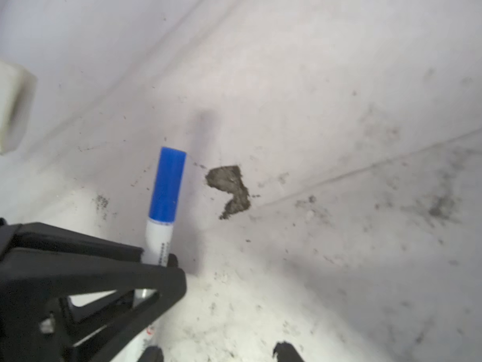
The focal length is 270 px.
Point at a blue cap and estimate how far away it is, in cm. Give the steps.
Pixel: (163, 205)
Edges: (161, 221), (173, 149)
Apparent size = √((173 − 161)² + (221 − 149)²) = 73 px
Actual size ≈ 3.4 cm
Distance = focal length × actual size / apparent size = 270 × 3.4 / 73 = 12.6 cm
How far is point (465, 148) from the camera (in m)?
0.090
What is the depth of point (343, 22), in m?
0.115
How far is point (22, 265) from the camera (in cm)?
10.3
